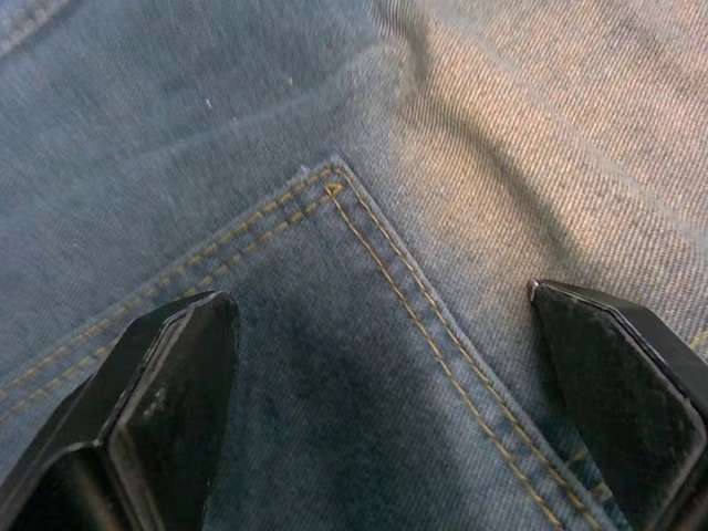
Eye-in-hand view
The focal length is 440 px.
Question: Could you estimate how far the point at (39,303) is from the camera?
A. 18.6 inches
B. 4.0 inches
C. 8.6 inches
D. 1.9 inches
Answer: B.

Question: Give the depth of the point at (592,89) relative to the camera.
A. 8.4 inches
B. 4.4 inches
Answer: B.

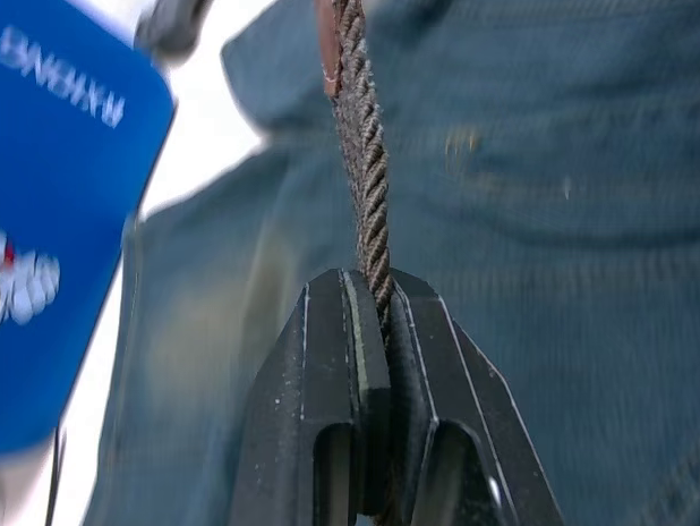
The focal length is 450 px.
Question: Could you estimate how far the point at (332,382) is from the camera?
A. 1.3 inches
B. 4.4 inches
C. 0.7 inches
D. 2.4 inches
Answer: D.

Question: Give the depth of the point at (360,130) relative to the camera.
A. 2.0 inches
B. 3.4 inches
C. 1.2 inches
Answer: B.

